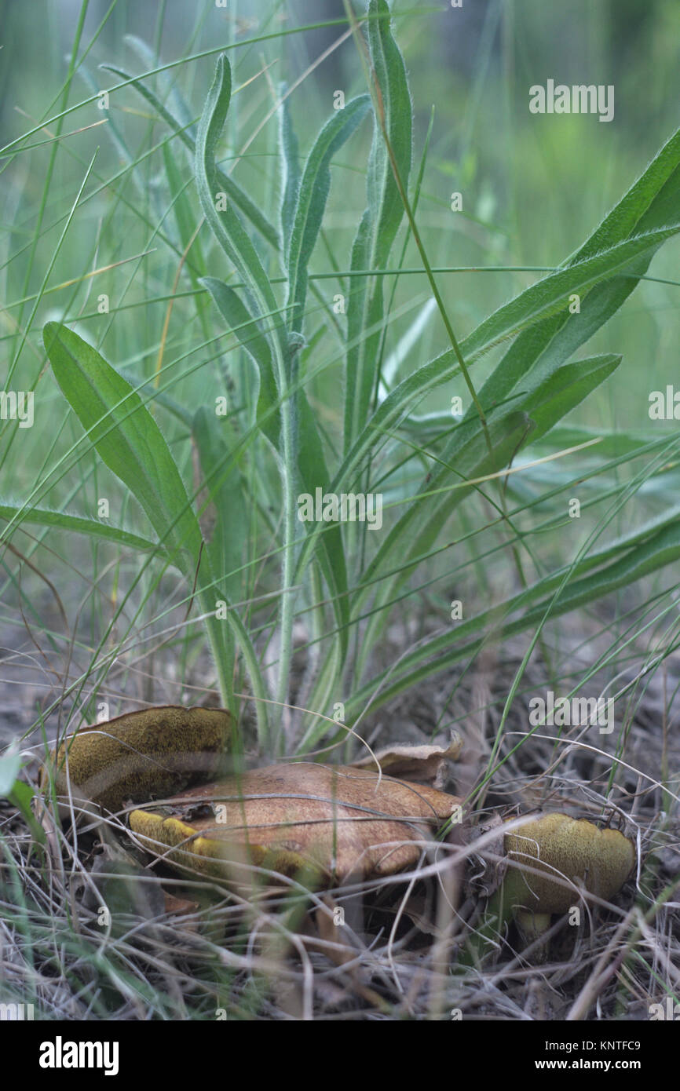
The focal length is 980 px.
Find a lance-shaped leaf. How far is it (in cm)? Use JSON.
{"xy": [126, 439], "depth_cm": 28.1}
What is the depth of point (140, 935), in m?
0.24
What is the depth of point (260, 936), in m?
0.24
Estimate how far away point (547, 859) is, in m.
0.25
